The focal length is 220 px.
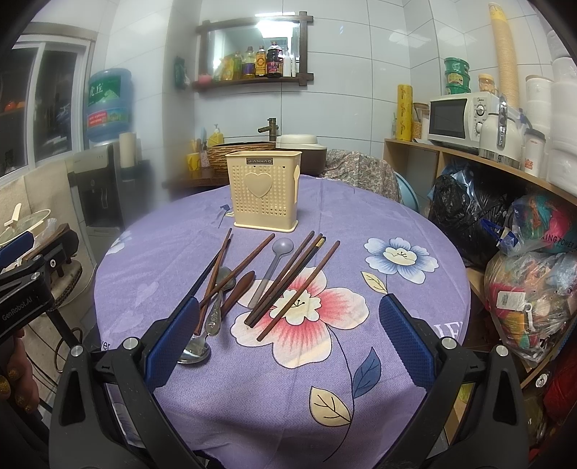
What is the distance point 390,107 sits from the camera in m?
1.203

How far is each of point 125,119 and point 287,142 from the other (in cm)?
87.0

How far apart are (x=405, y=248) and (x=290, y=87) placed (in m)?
1.262

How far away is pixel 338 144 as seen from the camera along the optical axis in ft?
4.402

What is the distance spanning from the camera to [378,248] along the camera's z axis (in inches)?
15.32

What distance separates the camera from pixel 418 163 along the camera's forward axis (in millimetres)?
1194

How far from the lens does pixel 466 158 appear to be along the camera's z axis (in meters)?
0.578

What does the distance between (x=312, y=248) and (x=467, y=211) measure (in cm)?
61.2

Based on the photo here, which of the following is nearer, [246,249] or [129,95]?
[246,249]

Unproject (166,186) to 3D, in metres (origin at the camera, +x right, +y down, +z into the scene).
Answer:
(-0.626, -0.246, 1.002)

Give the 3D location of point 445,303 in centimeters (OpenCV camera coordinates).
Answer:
(22.1, 9.8, 24.7)

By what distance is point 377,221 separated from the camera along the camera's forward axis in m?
0.494

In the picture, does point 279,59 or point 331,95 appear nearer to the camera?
point 279,59

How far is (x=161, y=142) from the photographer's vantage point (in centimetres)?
96.1

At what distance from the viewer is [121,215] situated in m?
0.868

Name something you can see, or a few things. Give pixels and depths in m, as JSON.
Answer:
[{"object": "cream utensil holder", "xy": [264, 192], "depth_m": 0.423}, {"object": "bench", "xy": [421, 145], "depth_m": 0.874}]

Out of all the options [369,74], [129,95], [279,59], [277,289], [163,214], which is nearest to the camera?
[277,289]

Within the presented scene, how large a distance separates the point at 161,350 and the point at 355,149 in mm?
1501
